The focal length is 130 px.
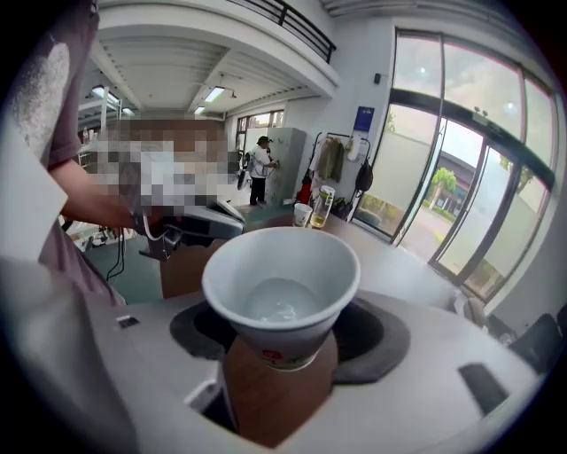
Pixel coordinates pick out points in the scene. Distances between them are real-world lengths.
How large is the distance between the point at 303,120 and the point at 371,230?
2897 mm

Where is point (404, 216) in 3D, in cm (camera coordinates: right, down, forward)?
(209.5, -7.5, 189.3)

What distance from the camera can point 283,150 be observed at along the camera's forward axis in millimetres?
2818

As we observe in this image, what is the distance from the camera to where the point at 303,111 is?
2608mm

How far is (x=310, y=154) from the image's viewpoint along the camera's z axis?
2.809 m

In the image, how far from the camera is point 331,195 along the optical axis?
1.719 ft

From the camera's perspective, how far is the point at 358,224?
2.610m

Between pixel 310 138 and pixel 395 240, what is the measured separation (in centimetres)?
275.7

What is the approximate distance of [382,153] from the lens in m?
1.972

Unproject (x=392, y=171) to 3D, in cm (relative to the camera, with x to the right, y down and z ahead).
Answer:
(191.0, -88.4, 191.7)

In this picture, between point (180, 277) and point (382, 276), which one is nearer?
point (180, 277)

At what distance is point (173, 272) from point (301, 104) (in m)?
3.798

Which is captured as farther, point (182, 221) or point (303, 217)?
point (303, 217)

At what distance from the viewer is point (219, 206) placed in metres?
0.182

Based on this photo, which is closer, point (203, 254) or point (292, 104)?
point (203, 254)

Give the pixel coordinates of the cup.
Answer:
(282, 292)

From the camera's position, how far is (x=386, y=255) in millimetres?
487

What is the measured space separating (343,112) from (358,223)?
223.8 cm
